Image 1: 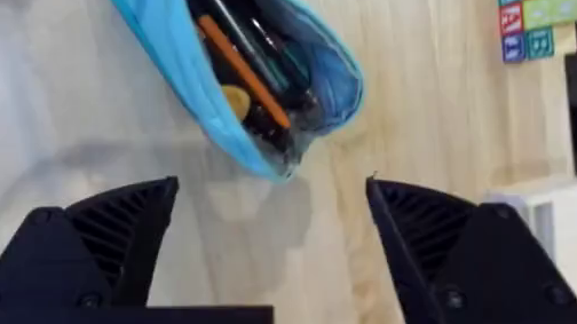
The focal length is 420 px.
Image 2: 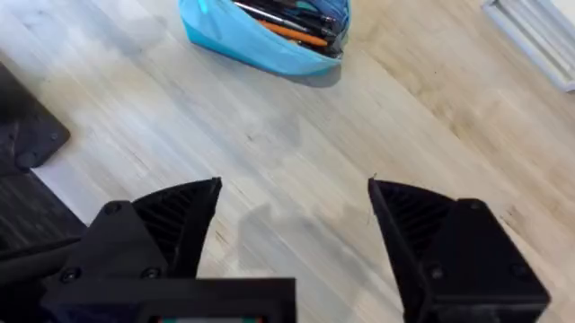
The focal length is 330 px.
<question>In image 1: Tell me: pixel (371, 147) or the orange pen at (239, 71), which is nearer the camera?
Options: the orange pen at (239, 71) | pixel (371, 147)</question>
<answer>the orange pen at (239, 71)</answer>
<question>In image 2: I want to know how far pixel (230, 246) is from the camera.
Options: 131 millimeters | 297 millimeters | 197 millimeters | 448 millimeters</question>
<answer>448 millimeters</answer>
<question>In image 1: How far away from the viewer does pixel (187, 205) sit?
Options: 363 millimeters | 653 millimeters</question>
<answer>363 millimeters</answer>
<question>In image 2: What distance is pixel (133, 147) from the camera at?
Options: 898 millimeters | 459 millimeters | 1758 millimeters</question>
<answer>459 millimeters</answer>
